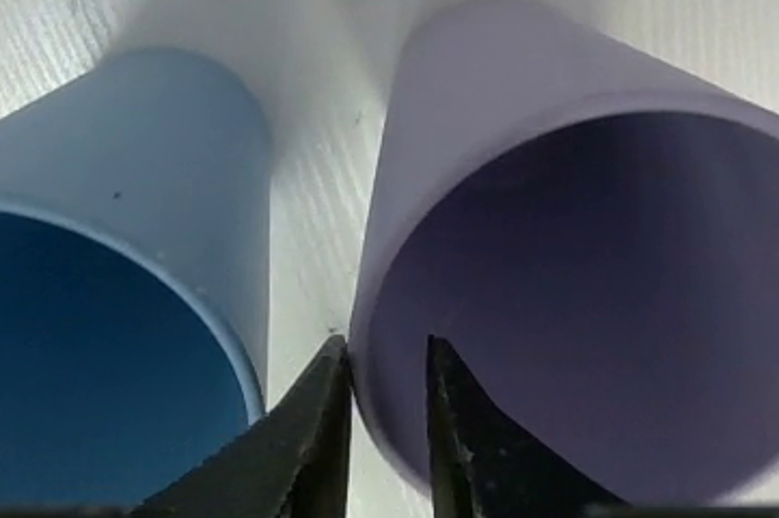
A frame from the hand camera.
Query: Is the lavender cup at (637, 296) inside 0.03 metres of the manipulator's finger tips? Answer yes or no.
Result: No
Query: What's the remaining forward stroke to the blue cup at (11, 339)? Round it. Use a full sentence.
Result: In the pointing direction, the distance still to close between the jaws and the blue cup at (11, 339) is 0.03 metres.
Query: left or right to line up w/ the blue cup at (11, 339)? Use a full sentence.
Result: The blue cup at (11, 339) is positioned to the gripper's left.
